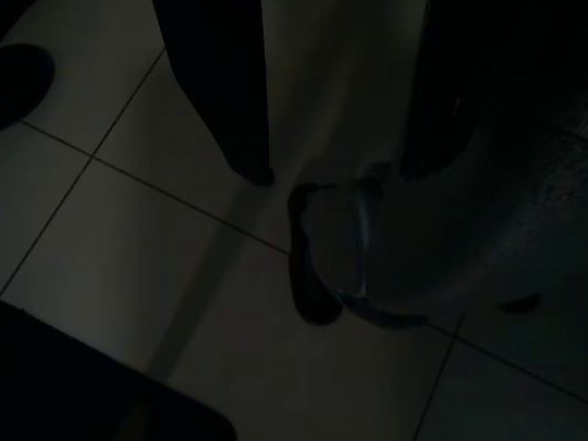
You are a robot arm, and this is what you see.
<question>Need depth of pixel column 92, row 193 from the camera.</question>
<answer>63.5 cm</answer>
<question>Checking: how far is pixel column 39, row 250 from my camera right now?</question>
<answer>61.0 cm</answer>
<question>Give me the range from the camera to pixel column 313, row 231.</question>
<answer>37.5 cm</answer>
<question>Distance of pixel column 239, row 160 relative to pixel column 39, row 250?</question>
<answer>62.4 cm</answer>
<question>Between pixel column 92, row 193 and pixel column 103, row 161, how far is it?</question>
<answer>5.2 cm</answer>
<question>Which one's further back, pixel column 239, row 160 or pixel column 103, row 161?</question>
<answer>Pixel column 103, row 161</answer>
